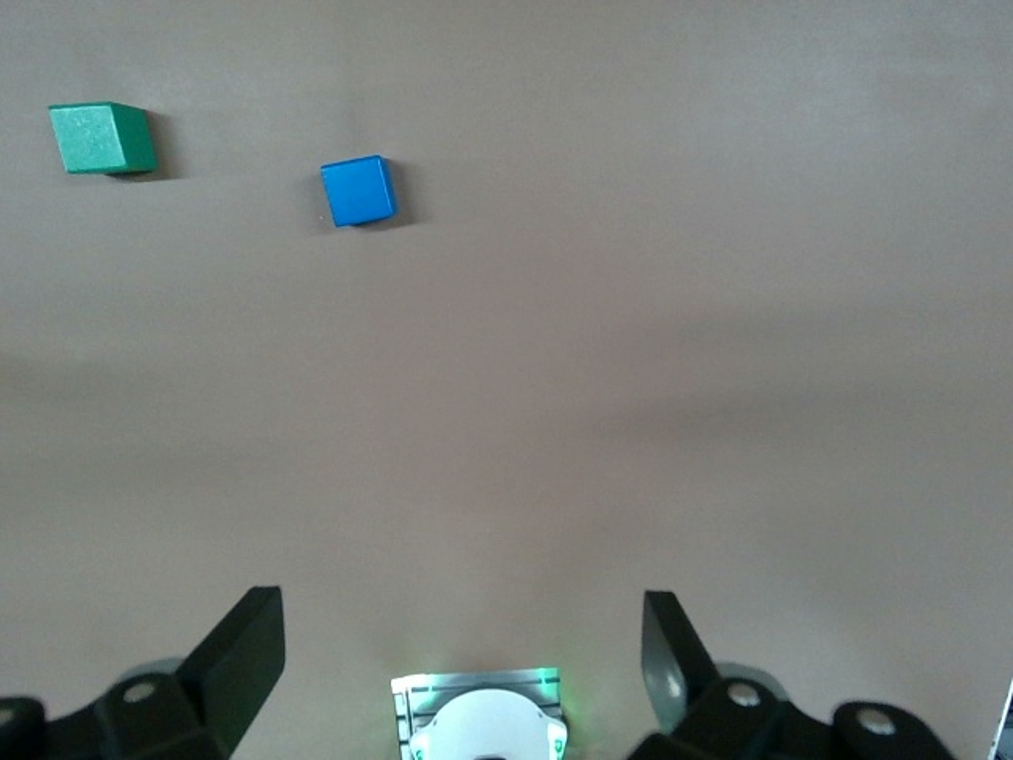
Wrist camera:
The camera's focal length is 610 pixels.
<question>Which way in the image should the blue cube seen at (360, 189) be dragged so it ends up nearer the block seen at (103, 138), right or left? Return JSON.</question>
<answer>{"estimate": "left"}</answer>
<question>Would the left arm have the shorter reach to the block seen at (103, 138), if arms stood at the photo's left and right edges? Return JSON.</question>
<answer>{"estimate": "yes"}</answer>
